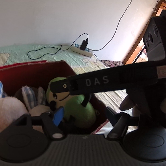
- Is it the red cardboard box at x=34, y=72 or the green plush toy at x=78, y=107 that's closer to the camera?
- the green plush toy
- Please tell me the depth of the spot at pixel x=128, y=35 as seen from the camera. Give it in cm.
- 100.8 cm
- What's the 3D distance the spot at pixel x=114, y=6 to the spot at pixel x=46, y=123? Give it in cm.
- 91.3 cm
